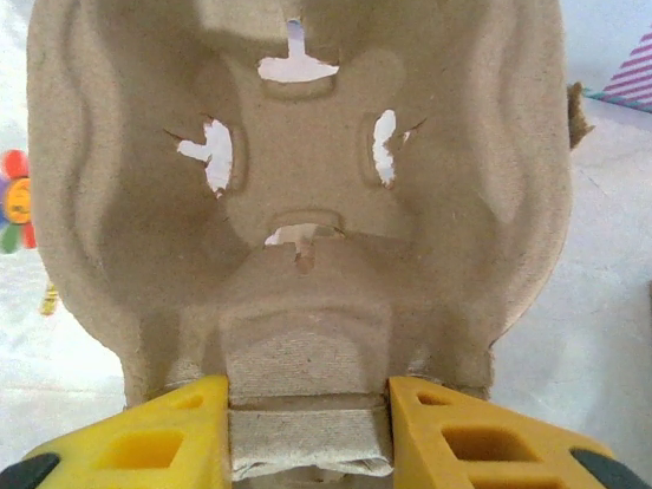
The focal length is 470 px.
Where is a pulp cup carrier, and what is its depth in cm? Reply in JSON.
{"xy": [298, 122], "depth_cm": 12.9}
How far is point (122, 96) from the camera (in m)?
0.096
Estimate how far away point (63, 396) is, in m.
0.302
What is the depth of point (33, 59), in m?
0.090
